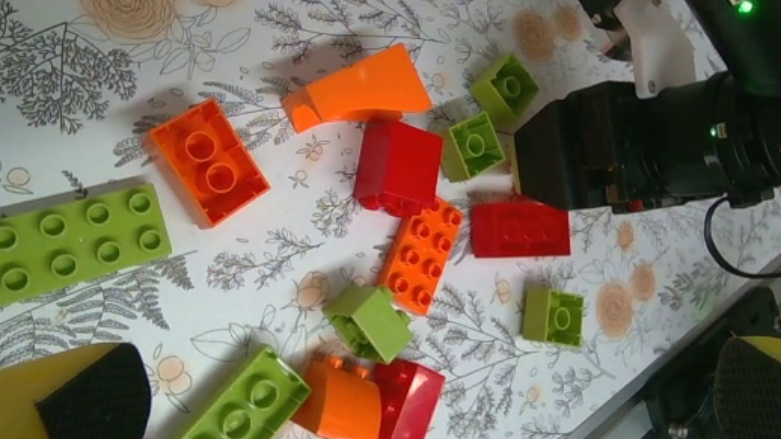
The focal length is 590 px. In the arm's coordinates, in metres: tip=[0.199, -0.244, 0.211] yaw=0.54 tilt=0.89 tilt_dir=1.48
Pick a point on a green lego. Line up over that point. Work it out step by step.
Green lego: pixel (74, 240)
Going straight down, the gripper lands at: (159, 320)
Error right in the image: about -0.037 m
Error up in the image: about 0.032 m
Image right, in the arm's axes = (cos(yaw), sin(yaw)) = (cos(0.54), sin(0.54)) = (0.858, 0.514)
Image up, in the arm's axes = (-sin(yaw), cos(yaw)) = (-0.514, 0.858)
Move = error right * image right + error up * image up = -0.037 * (0.858, 0.514) + 0.032 * (-0.514, 0.858) = (-0.048, 0.008) m
Target = tip + move = (0.199, -0.244) + (-0.048, 0.008) = (0.151, -0.236) m
Distance to move = sqrt((-0.048)^2 + 0.008^2) = 0.049 m
Lined up to begin with (within 0.02 m)? 0.049 >= 0.02, so no
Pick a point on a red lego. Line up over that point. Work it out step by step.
Red lego: pixel (398, 166)
Going straight down, the gripper lands at: (159, 320)
Error right in the image: about 0.101 m
Error up in the image: about 0.073 m
Image right, in the arm's axes = (cos(yaw), sin(yaw)) = (cos(0.54), sin(0.54)) = (0.858, 0.514)
Image up, in the arm's axes = (-sin(yaw), cos(yaw)) = (-0.514, 0.858)
Move = error right * image right + error up * image up = 0.101 * (0.858, 0.514) + 0.073 * (-0.514, 0.858) = (0.049, 0.115) m
Target = tip + move = (0.199, -0.244) + (0.049, 0.115) = (0.248, -0.129) m
Distance to move = sqrt(0.049^2 + 0.115^2) = 0.125 m
Lined up to begin with (within 0.02 m)? 0.125 >= 0.02, so no
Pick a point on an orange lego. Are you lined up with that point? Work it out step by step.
Orange lego: pixel (422, 255)
Going straight down, the gripper lands at: (159, 320)
Error right in the image: about 0.130 m
Error up in the image: about 0.030 m
Image right, in the arm's axes = (cos(yaw), sin(yaw)) = (cos(0.54), sin(0.54)) = (0.858, 0.514)
Image up, in the arm's axes = (-sin(yaw), cos(yaw)) = (-0.514, 0.858)
Move = error right * image right + error up * image up = 0.130 * (0.858, 0.514) + 0.030 * (-0.514, 0.858) = (0.096, 0.093) m
Target = tip + move = (0.199, -0.244) + (0.096, 0.093) = (0.295, -0.151) m
Distance to move = sqrt(0.096^2 + 0.093^2) = 0.134 m
Lined up (within 0.02 m)? 0.134 >= 0.02, so no
